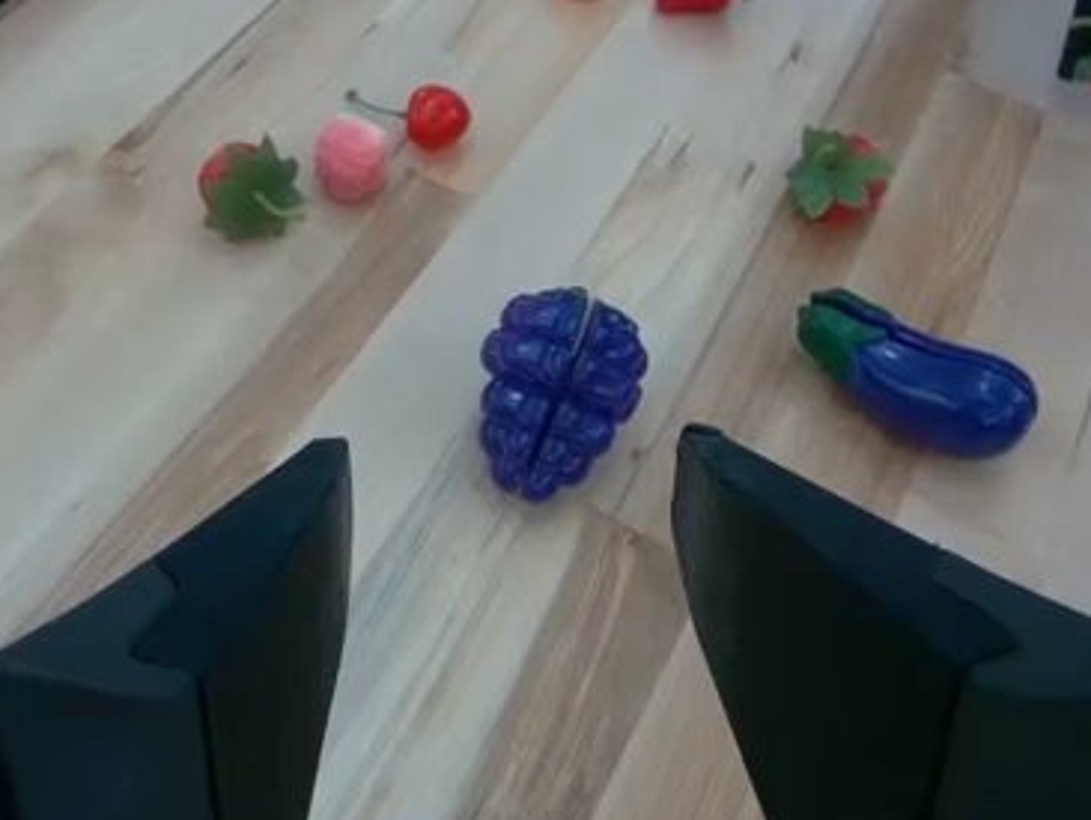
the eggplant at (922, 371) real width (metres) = 0.032
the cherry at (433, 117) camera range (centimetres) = 36.6
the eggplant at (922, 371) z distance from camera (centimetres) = 30.1
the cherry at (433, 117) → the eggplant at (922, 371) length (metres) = 0.189
